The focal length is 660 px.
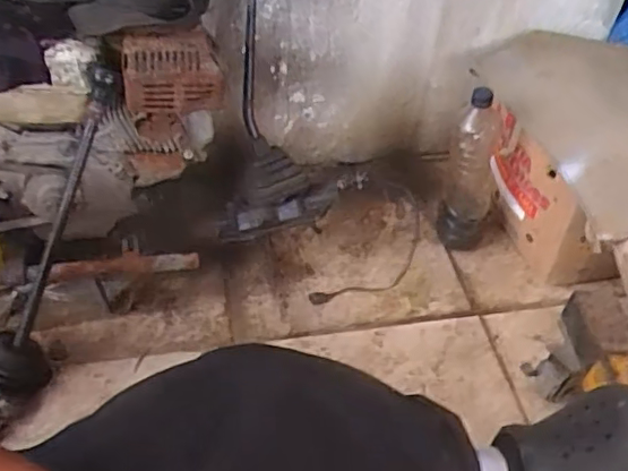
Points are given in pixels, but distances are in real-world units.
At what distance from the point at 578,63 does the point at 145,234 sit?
774mm

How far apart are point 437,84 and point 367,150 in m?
0.197

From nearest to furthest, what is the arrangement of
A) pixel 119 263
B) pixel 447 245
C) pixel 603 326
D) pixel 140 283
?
pixel 603 326 → pixel 119 263 → pixel 140 283 → pixel 447 245

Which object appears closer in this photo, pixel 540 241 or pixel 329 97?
pixel 540 241

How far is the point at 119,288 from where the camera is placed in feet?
3.514

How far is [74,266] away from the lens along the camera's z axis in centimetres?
97.5

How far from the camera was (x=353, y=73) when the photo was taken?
1.214 m

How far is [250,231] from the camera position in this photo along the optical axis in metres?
1.107

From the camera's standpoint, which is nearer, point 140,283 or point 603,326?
point 603,326

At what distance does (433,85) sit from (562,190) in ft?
1.152

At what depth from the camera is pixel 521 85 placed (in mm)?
1095

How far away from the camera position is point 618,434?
2.322 feet

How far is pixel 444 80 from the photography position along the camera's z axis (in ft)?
4.031

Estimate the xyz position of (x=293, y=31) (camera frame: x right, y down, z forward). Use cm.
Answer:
(-3.5, -34.9, 112.4)

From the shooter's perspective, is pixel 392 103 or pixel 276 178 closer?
pixel 276 178

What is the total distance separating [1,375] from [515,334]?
76.7 cm

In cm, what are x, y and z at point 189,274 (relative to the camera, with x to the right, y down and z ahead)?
(-21.0, 6.6, 110.8)

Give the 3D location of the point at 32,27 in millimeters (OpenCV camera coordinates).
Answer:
(-387, -286, 904)

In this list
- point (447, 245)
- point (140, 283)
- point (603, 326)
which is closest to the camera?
point (603, 326)

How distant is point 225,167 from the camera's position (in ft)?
3.547

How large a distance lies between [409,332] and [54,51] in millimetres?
662

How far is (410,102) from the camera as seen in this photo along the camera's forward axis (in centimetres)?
128.1

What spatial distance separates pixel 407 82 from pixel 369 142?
14.7 centimetres
